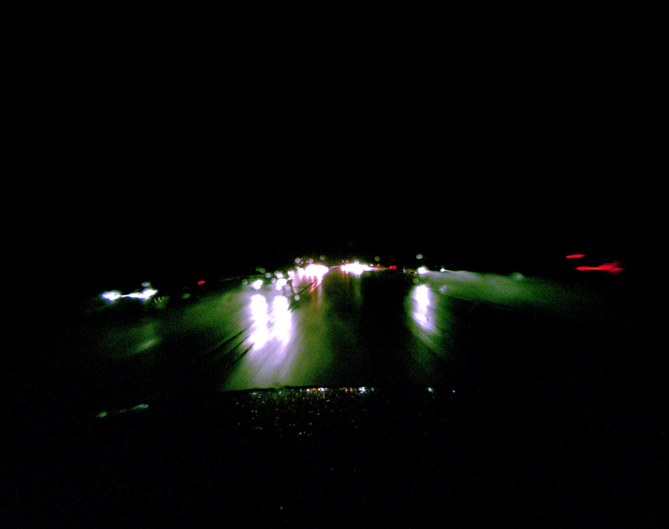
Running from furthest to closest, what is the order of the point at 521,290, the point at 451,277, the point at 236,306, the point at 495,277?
1. the point at 451,277
2. the point at 495,277
3. the point at 521,290
4. the point at 236,306

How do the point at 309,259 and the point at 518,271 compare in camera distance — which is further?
the point at 309,259

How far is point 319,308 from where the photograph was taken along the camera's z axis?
961cm

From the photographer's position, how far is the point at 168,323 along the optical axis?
783 centimetres

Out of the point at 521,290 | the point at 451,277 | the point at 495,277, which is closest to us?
the point at 521,290

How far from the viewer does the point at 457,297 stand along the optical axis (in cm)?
1083

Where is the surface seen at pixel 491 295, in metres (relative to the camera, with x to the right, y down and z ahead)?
(7.36, 1.34, 11.12)

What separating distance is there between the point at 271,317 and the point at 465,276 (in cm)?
1810

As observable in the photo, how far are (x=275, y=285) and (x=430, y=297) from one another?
928cm

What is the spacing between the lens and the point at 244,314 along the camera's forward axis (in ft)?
28.8

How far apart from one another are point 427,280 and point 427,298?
10.1m

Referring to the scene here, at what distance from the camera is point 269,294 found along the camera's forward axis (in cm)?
1503

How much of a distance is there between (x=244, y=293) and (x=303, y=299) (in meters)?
6.33

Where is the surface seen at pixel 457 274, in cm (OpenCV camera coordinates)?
(1111, 66, 2146)

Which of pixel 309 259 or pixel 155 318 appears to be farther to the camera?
pixel 309 259

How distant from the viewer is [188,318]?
28.2 ft

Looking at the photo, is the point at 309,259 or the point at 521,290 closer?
the point at 521,290

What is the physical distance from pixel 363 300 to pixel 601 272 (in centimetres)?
1227

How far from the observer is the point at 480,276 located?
18.1 m

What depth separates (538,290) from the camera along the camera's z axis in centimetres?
1266

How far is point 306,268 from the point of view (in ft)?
235

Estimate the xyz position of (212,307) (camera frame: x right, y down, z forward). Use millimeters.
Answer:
(-5715, 1860, 10869)

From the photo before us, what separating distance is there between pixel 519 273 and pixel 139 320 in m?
19.3
